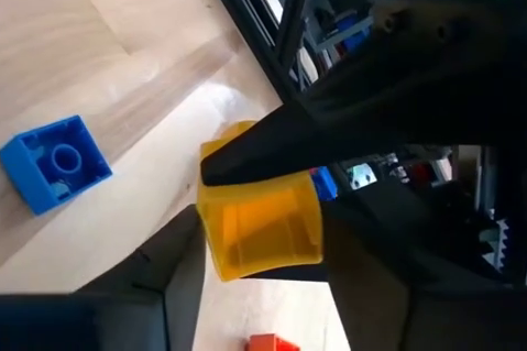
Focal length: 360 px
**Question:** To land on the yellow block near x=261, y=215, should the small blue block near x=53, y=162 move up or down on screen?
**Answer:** down

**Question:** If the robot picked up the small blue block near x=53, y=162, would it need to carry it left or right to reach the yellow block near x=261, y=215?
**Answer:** right

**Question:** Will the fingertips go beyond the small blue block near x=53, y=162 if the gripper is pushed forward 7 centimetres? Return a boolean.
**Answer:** true

